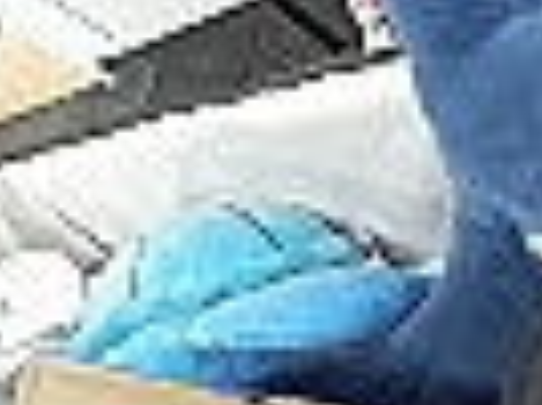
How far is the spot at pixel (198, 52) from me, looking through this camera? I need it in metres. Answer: Its depth is about 1.908 metres.
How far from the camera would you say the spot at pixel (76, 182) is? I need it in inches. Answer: 15.5 inches from the camera.
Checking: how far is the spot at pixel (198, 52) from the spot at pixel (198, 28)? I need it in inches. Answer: Somewhere around 4.7 inches.
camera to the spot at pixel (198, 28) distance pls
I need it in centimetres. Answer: Around 179.4 centimetres.
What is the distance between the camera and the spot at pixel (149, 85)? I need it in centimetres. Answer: About 202.7 centimetres.
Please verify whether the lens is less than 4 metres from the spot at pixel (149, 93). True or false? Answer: true
